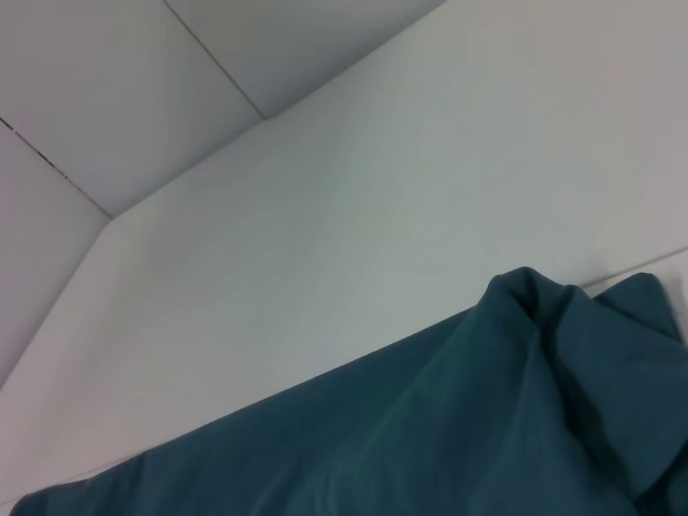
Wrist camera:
Pixel <326, 77> vs pixel <589, 79>, which is nearer the lens? That's pixel <589, 79>.
From where this photo was taken, how far away is pixel <36, 258>? Pixel <36, 258> sits about 108.5 centimeters away.
Which has the lower depth value, pixel <602, 364> or pixel <304, 393>? Pixel <602, 364> is nearer the lens.
